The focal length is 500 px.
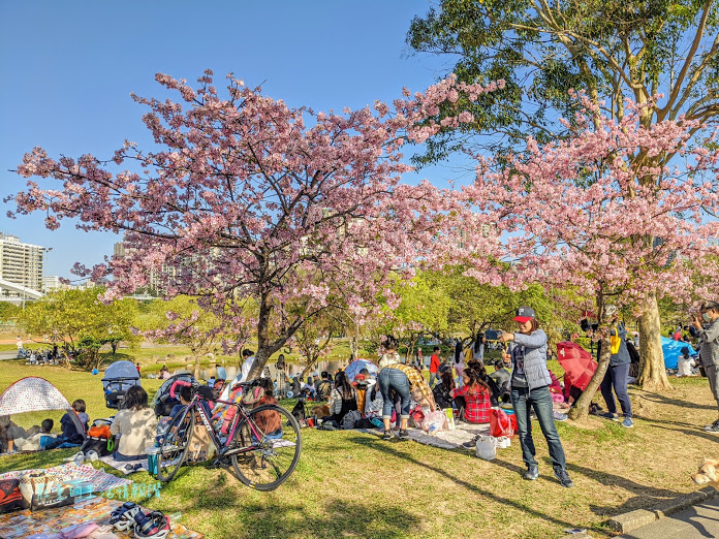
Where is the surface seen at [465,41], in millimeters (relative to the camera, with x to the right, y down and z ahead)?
(3006, -6466, 14164)

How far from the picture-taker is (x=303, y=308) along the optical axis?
11.8m

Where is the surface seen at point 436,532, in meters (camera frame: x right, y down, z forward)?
(0.74, 2.51, 4.77)

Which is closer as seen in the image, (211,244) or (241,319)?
(211,244)

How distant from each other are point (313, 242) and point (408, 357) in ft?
100

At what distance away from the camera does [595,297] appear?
1066cm

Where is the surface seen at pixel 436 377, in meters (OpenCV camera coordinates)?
(2.80, 3.93, 18.17)

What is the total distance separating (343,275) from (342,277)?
88 millimetres

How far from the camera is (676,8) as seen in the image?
12.3 meters

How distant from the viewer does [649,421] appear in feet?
32.8

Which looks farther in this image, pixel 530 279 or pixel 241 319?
pixel 530 279

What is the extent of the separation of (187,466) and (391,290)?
499 cm

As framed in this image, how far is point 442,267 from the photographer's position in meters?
10.2

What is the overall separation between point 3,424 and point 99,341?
34914mm

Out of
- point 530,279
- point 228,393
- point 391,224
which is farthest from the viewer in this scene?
point 530,279

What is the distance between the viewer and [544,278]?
1131 cm

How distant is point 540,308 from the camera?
39.9 metres

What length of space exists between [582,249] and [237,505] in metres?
8.22

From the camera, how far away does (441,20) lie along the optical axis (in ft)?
47.5

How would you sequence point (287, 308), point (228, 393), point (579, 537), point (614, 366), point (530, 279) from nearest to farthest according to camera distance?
point (579, 537)
point (228, 393)
point (614, 366)
point (530, 279)
point (287, 308)

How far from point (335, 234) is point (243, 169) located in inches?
68.2

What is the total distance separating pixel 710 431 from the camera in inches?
363

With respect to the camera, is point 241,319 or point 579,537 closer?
point 579,537
